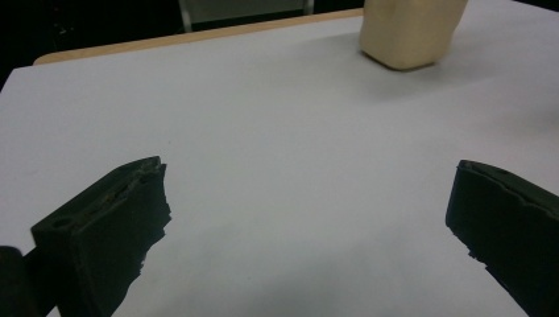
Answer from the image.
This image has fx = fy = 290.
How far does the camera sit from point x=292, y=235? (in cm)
about 16.6cm

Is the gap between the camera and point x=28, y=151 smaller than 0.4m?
yes

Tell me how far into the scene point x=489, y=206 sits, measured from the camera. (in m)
about 0.074m

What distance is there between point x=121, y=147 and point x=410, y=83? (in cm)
about 28.2cm

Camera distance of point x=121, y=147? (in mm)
about 224mm

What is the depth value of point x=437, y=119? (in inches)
about 9.9in

